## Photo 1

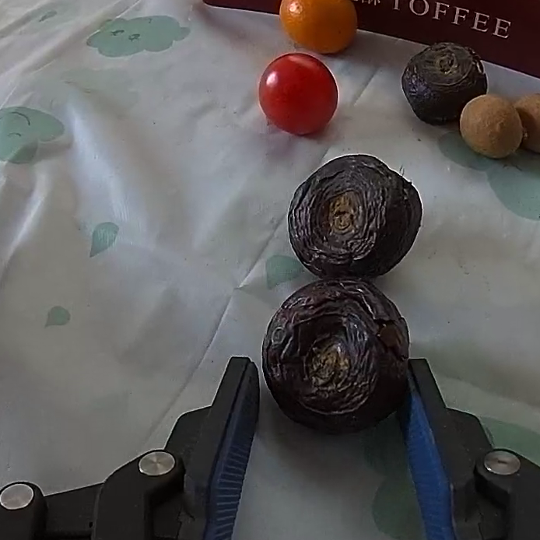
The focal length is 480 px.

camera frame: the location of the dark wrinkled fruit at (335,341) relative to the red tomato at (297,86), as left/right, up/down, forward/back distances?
Right: 13 mm, down: 80 mm, back: 55 mm
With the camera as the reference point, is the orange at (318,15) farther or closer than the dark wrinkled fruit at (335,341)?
Farther
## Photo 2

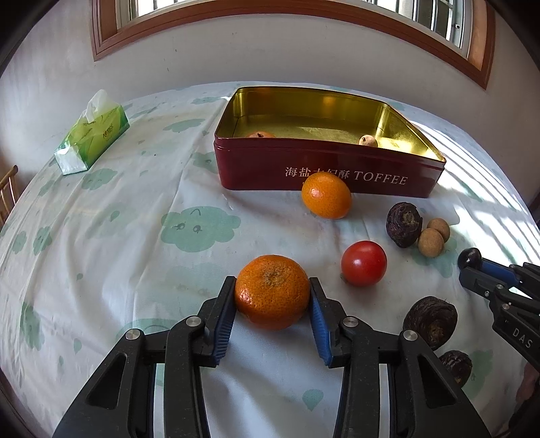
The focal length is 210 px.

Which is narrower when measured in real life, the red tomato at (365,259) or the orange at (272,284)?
The red tomato
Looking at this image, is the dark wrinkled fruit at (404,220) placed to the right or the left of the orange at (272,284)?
Right
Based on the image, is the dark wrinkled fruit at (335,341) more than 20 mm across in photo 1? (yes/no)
Yes
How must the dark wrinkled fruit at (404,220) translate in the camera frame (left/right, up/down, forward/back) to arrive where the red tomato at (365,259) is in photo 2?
Left: 50 mm, down: 24 mm, back: 27 mm
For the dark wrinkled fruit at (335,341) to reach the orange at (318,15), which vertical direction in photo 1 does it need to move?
Up
